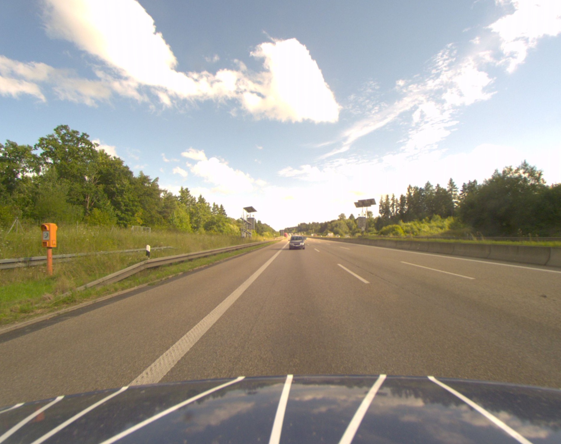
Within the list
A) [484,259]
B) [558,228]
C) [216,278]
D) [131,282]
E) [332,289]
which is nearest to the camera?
[332,289]

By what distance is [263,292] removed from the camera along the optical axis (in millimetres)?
8229

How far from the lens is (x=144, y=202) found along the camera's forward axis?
222 feet

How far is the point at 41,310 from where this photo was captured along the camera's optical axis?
6.22 m

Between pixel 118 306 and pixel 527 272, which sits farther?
pixel 527 272

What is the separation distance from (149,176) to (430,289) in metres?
79.5

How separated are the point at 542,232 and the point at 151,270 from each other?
48238 millimetres

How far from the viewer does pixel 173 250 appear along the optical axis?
1994 cm

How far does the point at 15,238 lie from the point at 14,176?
72.7m

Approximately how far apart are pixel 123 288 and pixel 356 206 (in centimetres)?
4450

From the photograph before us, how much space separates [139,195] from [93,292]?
74.9m

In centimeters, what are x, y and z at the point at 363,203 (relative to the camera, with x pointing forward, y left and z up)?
(4509, -1380, 296)

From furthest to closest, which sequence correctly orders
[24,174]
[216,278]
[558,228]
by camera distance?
[24,174], [558,228], [216,278]

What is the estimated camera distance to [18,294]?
7.61 metres

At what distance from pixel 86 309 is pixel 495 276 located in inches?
502

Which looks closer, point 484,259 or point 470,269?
point 470,269

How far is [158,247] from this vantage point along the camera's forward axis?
1902 centimetres

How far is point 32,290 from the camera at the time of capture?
7.92 meters

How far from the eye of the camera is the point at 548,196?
36062mm

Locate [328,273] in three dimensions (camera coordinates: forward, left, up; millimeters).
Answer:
(11829, -2152, -2261)

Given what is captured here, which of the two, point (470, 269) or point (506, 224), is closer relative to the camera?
point (470, 269)

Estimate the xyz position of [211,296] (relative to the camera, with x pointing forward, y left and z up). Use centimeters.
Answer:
(789, 195, -216)

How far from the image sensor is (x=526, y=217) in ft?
126
